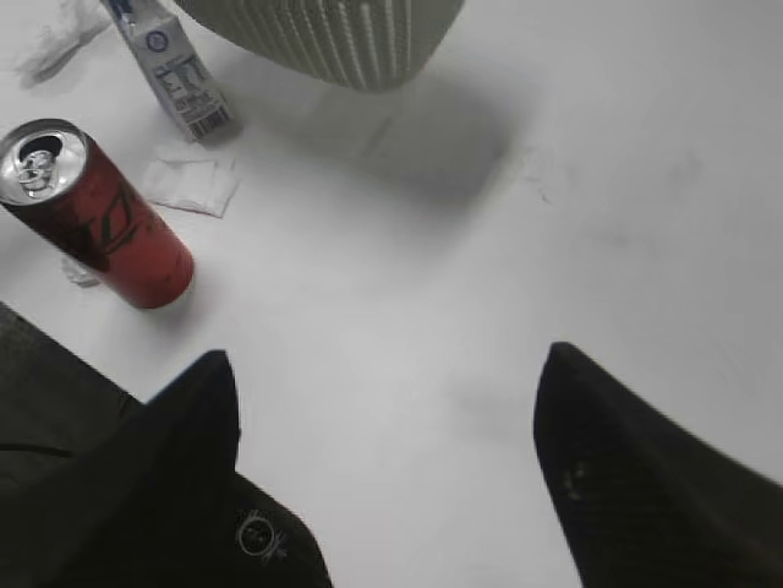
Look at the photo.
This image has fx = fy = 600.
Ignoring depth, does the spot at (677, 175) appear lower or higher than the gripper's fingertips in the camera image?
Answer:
higher
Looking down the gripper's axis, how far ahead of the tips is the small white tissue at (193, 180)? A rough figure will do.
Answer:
0.35 m
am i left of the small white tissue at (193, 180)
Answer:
no
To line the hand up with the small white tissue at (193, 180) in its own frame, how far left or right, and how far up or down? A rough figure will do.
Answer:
left: 0.14 m, then down: 0.05 m
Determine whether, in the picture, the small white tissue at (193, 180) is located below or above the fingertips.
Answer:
above
